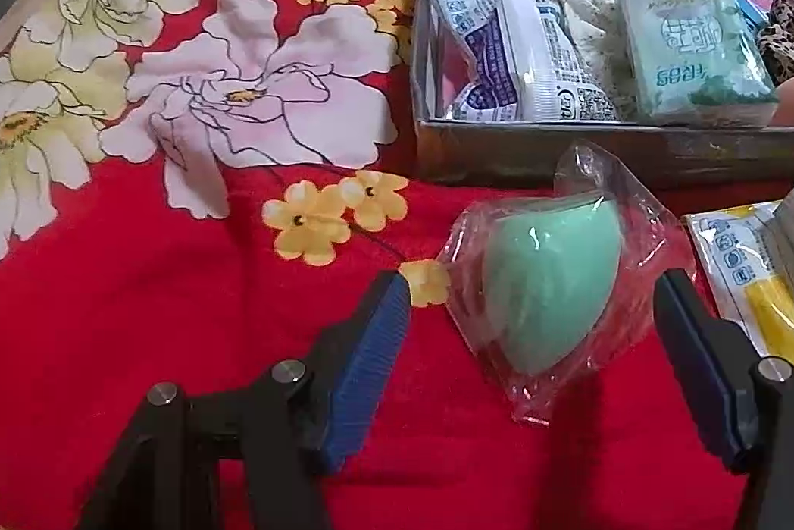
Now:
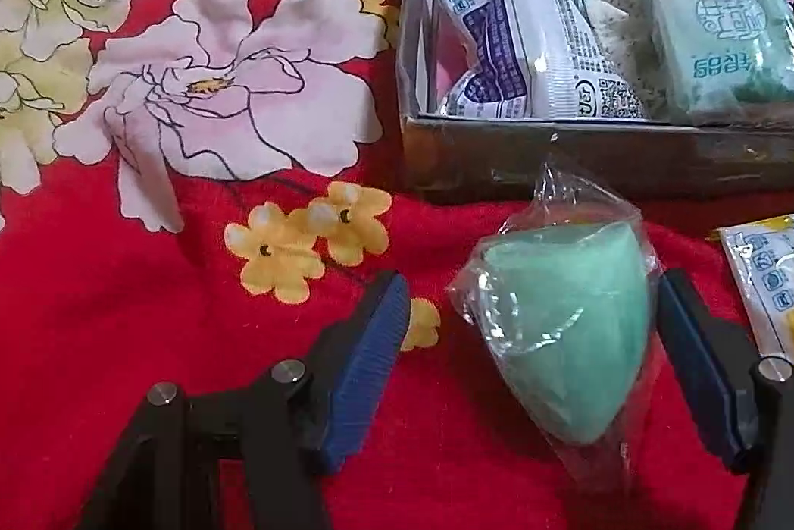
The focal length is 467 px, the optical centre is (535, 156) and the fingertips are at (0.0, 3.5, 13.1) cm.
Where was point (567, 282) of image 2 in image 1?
[557, 262]
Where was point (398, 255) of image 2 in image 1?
[414, 227]
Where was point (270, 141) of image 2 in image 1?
[304, 142]
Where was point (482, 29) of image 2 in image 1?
[481, 47]
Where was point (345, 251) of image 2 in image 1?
[369, 218]
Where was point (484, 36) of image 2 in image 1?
[483, 53]
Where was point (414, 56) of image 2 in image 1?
[424, 70]
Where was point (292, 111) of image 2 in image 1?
[320, 117]
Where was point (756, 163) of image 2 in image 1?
[722, 158]
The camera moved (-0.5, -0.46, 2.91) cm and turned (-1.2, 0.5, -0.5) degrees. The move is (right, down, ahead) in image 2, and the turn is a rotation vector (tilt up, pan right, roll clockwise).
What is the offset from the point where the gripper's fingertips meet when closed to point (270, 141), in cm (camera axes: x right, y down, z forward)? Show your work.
Match in image 1: (304, 142)
Lens distortion: too large to triangulate
Estimated depth ~ 12.9 cm
Right of the camera ~ -8.3 cm
Down from the camera ~ -0.5 cm
Offset = (right, down, depth) - fingertips = (-8.3, -0.5, 12.9) - (0.0, 3.5, 13.1) = (-8.3, -4.0, -0.2) cm
Would the fingertips close on that exact spot? no
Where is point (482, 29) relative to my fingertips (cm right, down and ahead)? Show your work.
Match in image 1: (481, 47)
Lens distortion: small
Without the rotation = (481, 47) rotated by (1.2, -0.5, 0.5) degrees = (478, 36)
Disparity in y = 36 - 29 = 7 px, too small to triangulate
Estimated depth ~ 15.6 cm
Right of the camera = (x - centre x) * depth / focal length = (482 - 535) * 15.6 / 467 = -1.8 cm
Down from the camera = (y - centre y) * depth / focal length = (29 - 156) * 15.6 / 467 = -4.2 cm
Offset = (right, down, depth) - fingertips = (-1.8, -4.2, 15.6) - (0.0, 3.5, 13.1) = (-1.8, -7.7, 2.5) cm
Would the fingertips close on that exact spot? no
